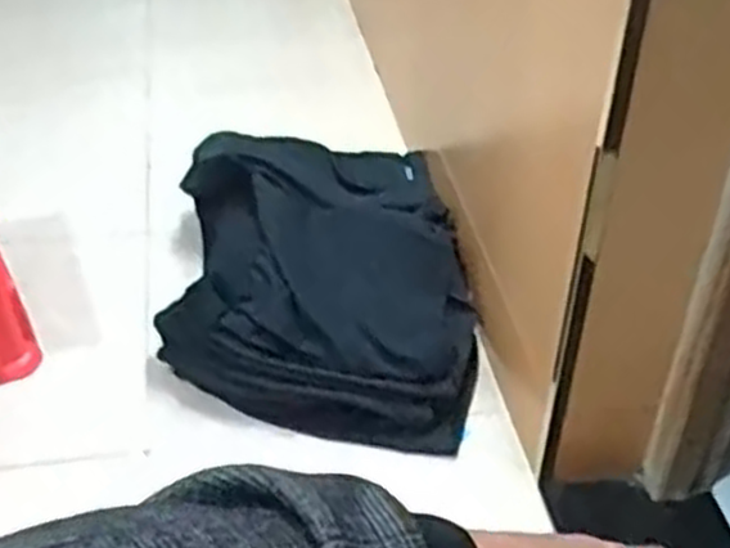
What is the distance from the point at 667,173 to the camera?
4.054 feet

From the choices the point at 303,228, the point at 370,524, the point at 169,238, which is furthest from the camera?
the point at 169,238

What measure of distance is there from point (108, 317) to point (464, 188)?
25.10 inches

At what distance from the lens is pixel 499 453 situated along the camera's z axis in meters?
1.400

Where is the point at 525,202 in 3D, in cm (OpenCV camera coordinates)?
(24.2, -10.8, 148.0)

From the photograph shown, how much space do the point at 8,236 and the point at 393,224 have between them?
0.675 meters

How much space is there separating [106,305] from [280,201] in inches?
13.78

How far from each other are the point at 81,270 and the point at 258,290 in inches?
16.79

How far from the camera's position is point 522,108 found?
1409 mm

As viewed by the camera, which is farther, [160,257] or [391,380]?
[160,257]

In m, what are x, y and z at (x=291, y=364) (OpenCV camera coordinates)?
(-0.105, 0.129, 1.396)

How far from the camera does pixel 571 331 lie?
46.93 inches

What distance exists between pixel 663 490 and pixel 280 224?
69.9cm

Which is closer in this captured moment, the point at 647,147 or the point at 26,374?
the point at 647,147

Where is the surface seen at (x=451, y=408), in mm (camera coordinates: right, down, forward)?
(124, 192, 1398)

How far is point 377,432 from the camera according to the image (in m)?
1.378

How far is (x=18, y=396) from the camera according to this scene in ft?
4.987

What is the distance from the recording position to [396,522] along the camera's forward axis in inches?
16.47

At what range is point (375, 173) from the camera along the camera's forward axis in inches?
71.13

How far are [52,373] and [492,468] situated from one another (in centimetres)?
71.5

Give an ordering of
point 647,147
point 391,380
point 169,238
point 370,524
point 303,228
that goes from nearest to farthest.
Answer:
point 370,524, point 647,147, point 391,380, point 303,228, point 169,238

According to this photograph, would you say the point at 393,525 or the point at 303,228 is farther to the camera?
the point at 303,228

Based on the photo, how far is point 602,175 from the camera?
1242 mm
